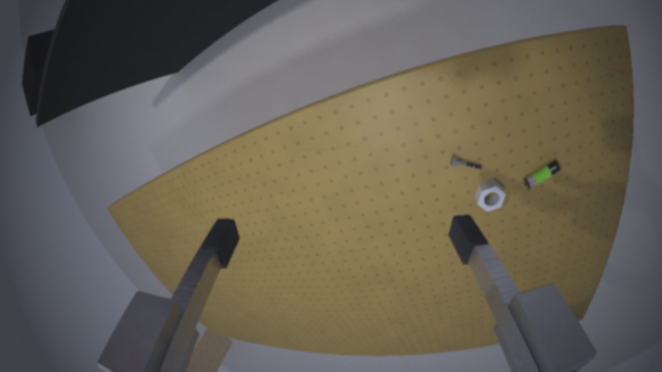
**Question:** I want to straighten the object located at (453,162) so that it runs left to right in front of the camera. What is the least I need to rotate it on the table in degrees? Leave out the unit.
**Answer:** 5

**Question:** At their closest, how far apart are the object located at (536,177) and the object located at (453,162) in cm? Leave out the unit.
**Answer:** 6.1

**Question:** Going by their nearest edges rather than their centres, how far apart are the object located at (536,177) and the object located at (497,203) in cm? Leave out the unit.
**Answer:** 2.8

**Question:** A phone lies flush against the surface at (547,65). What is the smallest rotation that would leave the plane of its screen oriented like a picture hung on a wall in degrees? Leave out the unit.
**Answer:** 90

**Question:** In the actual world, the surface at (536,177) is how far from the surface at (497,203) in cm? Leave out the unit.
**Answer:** 5.9

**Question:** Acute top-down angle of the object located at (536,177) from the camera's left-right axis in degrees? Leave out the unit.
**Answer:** 41

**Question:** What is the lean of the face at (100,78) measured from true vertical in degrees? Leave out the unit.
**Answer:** 0

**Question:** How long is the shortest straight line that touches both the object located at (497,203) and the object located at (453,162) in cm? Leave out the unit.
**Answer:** 2.2

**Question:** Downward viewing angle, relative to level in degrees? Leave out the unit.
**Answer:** 55

